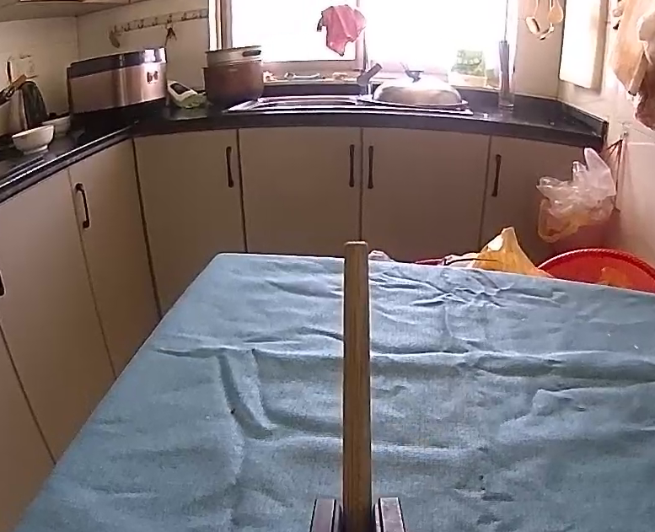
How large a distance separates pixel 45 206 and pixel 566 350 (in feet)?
3.885

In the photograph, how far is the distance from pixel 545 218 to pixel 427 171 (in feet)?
1.233

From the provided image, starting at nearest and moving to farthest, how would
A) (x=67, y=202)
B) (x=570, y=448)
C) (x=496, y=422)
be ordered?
(x=570, y=448), (x=496, y=422), (x=67, y=202)

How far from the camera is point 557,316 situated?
1.727 ft

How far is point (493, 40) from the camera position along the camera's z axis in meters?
1.839

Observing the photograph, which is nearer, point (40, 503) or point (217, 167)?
point (40, 503)

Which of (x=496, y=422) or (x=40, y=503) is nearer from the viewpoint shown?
(x=40, y=503)

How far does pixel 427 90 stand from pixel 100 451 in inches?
58.70

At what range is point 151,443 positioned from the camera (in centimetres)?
35.1

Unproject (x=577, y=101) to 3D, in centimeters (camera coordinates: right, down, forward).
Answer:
(83.3, -60.6, 158.3)

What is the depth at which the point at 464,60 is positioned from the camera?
185.3 cm

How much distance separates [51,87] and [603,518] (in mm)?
2250

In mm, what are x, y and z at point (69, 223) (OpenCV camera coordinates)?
(-681, -143, 1264)

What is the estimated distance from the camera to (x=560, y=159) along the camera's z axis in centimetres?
140.8

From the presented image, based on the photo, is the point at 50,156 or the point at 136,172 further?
the point at 136,172

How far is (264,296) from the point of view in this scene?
0.560 metres

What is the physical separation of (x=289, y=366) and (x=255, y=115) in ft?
3.982

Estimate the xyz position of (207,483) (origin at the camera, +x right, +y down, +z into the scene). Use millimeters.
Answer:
(-82, 141, 317)

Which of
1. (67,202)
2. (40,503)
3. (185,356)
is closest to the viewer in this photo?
(40,503)

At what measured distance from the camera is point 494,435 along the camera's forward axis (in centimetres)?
35.7

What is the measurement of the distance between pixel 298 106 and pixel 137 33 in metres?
0.940

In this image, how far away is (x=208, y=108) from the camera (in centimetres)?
172.7

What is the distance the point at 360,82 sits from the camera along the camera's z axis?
1760 millimetres
